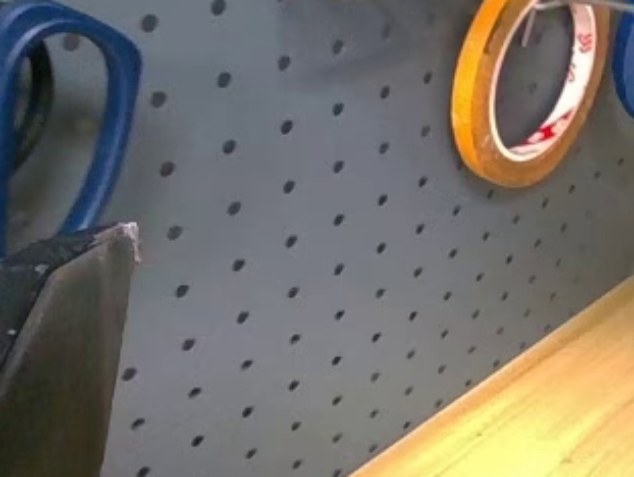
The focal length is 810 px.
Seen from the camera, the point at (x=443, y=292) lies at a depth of 38.2 cm.
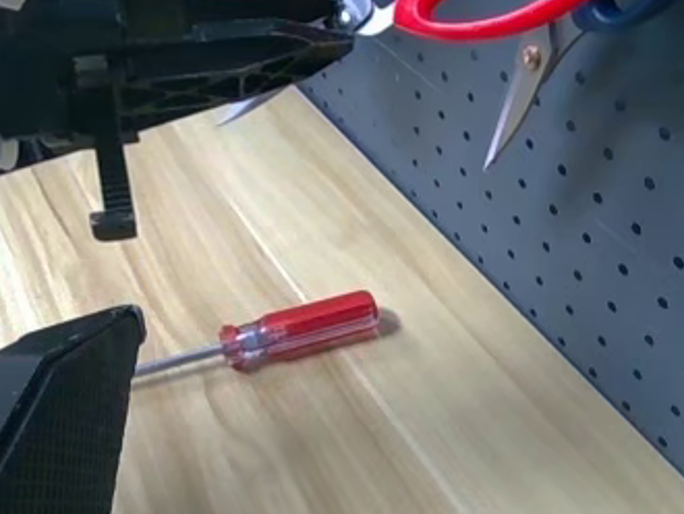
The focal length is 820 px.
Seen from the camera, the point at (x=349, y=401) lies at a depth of 41.4 cm.
